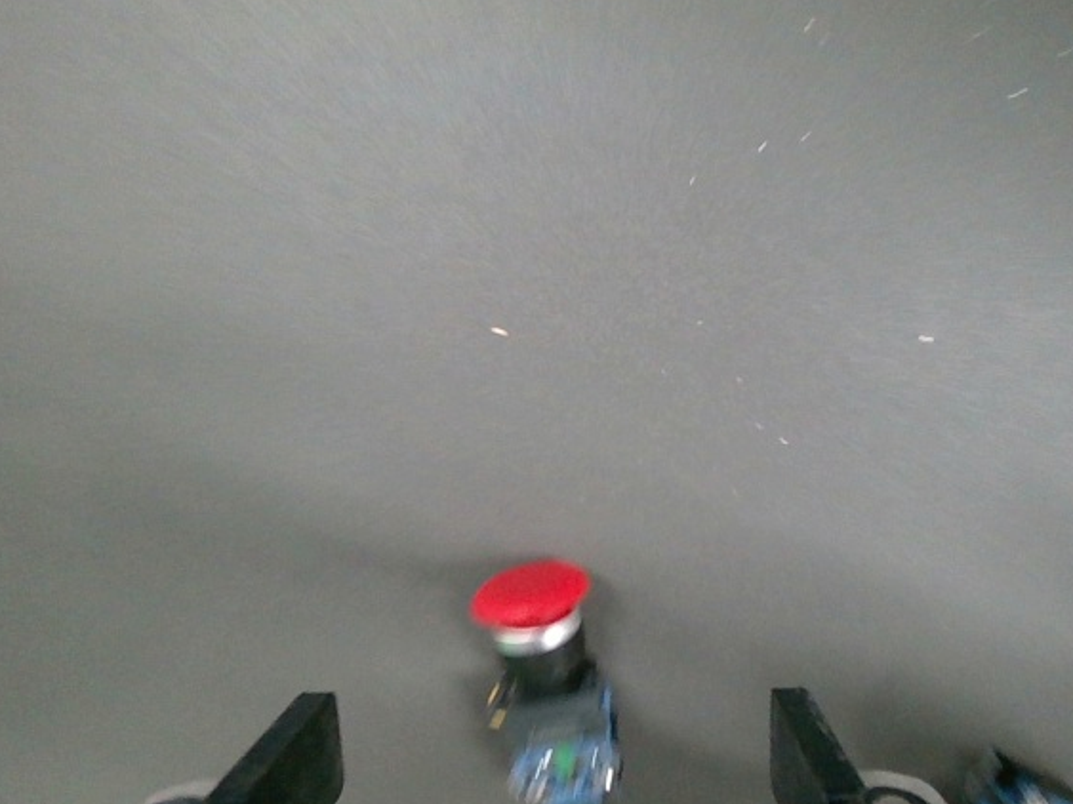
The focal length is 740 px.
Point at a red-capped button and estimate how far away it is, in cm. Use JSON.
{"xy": [528, 595], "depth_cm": 23.7}
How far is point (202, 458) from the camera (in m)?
0.255
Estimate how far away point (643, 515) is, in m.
0.261
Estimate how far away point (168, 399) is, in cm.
25.2
